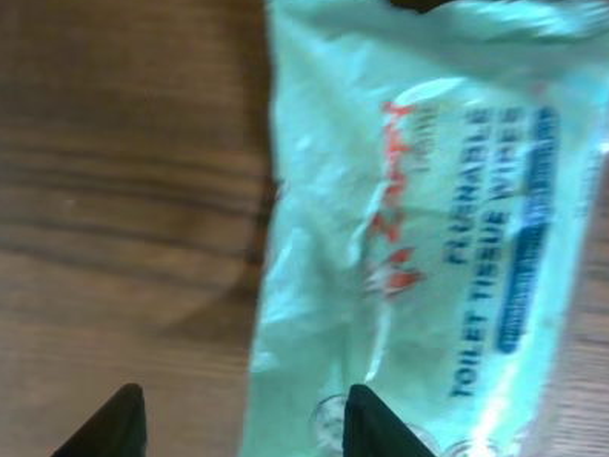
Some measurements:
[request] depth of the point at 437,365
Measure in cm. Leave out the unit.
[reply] 12.2
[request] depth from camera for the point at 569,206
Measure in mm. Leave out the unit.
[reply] 119
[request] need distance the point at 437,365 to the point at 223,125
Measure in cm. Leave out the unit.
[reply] 7.7
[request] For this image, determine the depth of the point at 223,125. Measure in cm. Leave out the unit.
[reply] 12.3
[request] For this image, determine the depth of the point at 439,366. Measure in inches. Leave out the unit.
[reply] 4.8
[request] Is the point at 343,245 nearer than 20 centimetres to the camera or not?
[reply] yep
